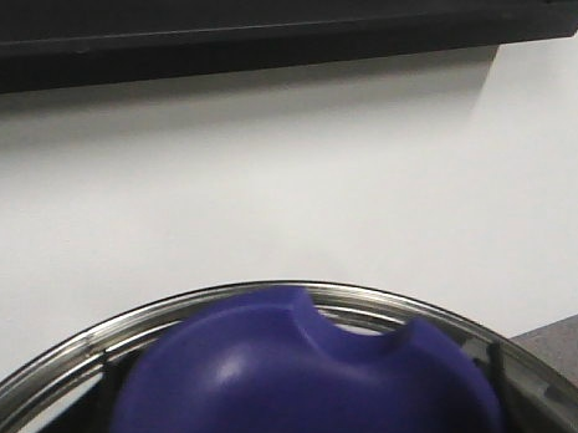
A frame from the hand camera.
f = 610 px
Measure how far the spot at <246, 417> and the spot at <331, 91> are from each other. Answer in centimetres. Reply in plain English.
Roughly 34.1 cm in a straight line.
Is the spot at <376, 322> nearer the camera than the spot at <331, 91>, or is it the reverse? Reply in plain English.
The spot at <376, 322> sits closer.
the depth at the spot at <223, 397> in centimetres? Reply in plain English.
It's 10.4 cm away.
